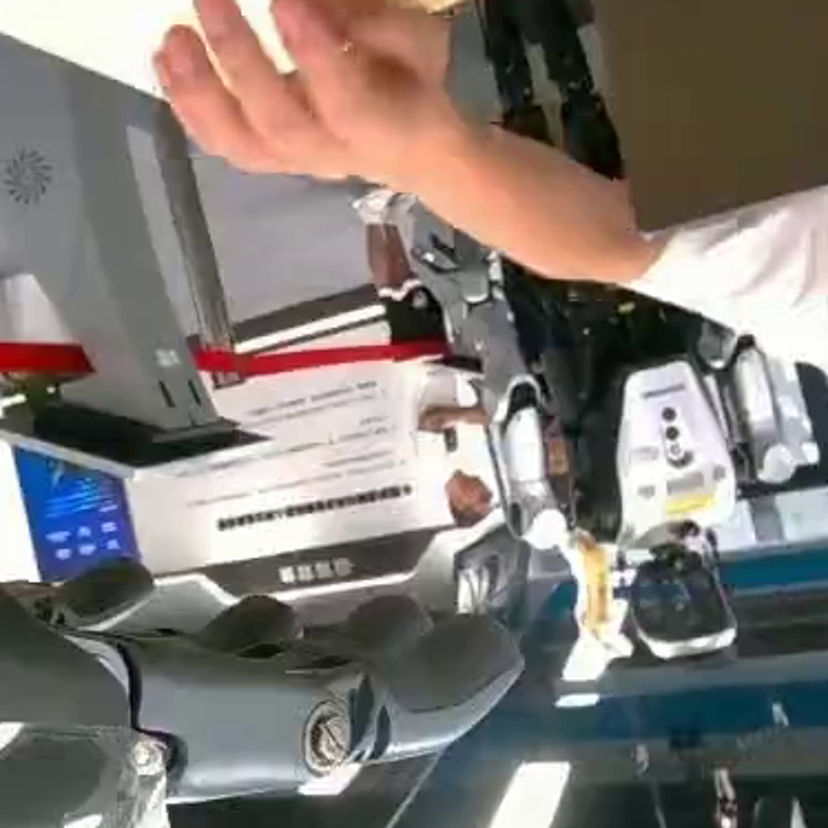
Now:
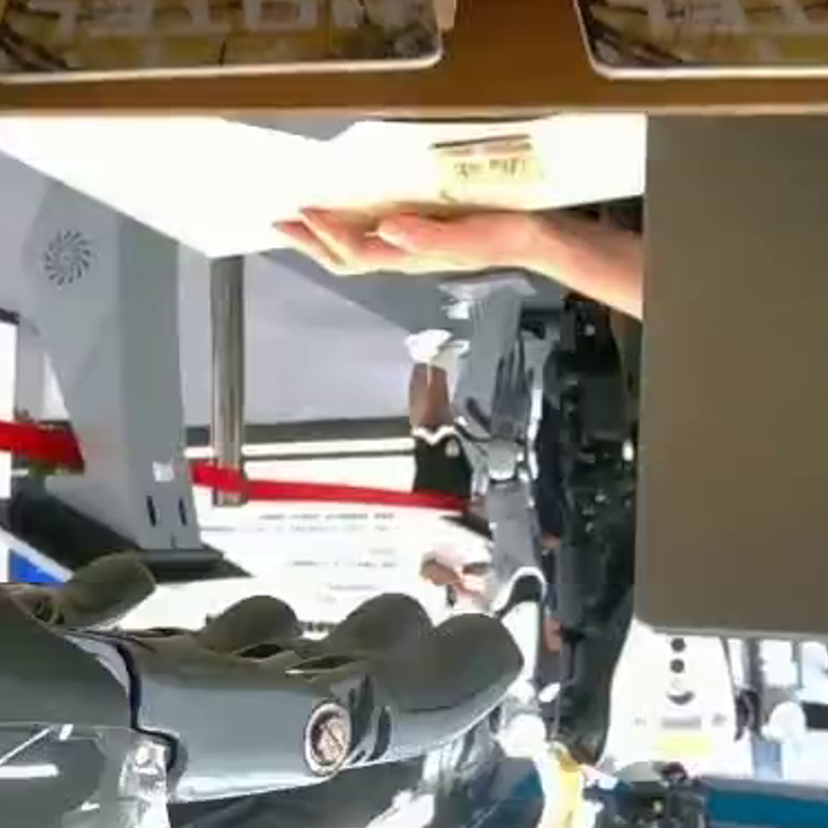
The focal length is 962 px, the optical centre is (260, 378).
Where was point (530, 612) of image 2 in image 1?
[529, 418]
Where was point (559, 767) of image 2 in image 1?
[583, 551]
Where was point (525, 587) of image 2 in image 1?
[521, 395]
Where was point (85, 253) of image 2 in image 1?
[45, 170]
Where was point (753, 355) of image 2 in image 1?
[688, 14]
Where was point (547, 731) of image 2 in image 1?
[567, 521]
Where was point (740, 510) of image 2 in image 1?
[700, 128]
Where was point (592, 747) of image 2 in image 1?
[610, 526]
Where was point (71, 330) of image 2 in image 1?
[51, 244]
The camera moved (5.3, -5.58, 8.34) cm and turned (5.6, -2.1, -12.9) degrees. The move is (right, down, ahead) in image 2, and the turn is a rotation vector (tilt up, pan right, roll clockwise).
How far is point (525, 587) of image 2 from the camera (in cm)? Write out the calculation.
In image 1: (521, 395)
Lens distortion: small
Corrected for the turn = (521, 395) rotated by (-5.6, 2.1, 12.9) degrees = (540, 553)
Parallax in y = 553 - 587 = -34 px
Pixels from centre = 553 - 378 = 175 px
Depth = (focal length * move down - pixels from centre * move ahead) / parallax = (962 * (-5.58) - 175 * 8.34) / (-34) = (-5367.96 - 1459.5) / (-34) = -6827.46 / (-34) = 200.8 cm
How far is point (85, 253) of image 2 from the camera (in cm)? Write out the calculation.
In image 1: (45, 170)
Lens distortion: small
Corrected for the turn = (45, 170) rotated by (-5.6, 2.1, 12.9) degrees = (125, 229)
Parallax in x = 125 - 85 = 40 px
Pixels from centre = 125 - 260 = -135 px
Depth = (focal length * move right - pixels from centre * move ahead) / parallax = (962 * 5.3 - (-135) * 8.34) / 40 = (5098.6 - (-1125.9)) / 40 = 6224.5 / 40 = 155.6 cm
